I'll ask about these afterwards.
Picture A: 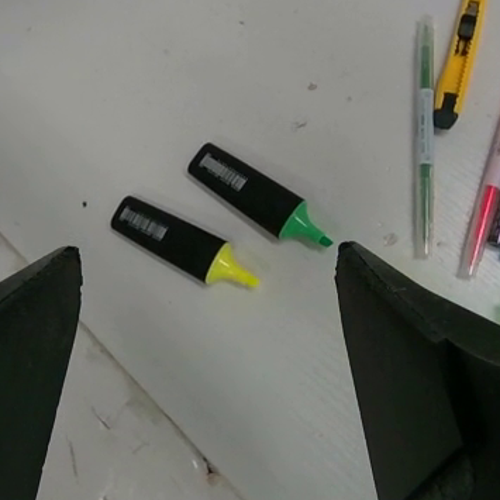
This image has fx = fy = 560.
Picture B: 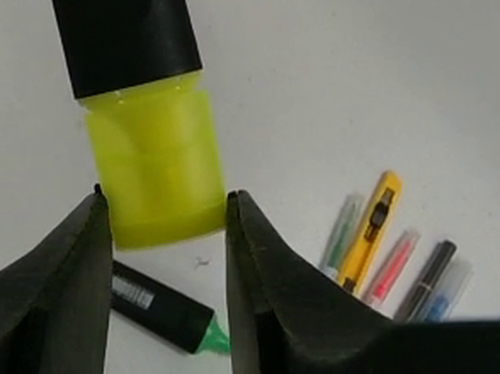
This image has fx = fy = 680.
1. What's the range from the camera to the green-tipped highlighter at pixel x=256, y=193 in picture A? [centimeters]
32.8 cm.
